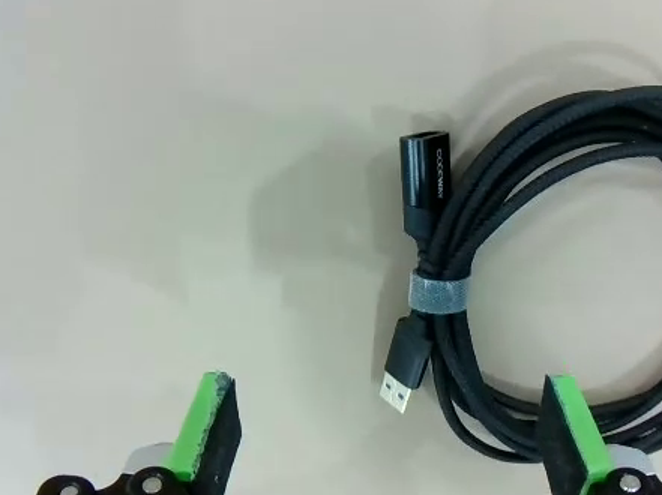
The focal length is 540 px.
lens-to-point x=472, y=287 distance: 18 cm
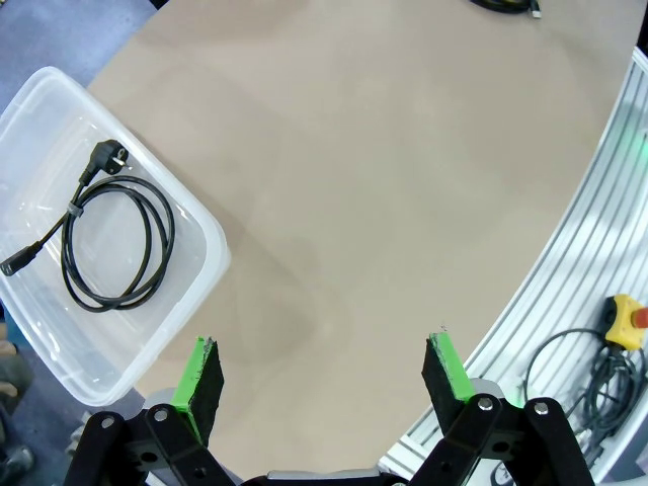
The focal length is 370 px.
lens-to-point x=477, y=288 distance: 37 cm
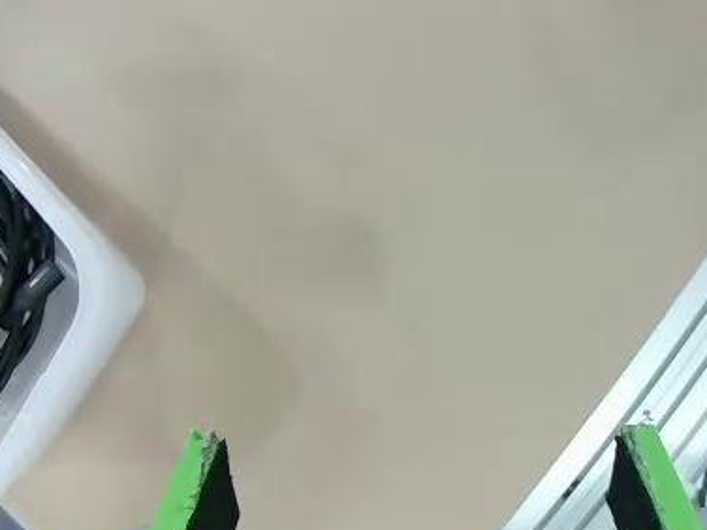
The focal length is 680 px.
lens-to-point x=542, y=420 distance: 40 cm
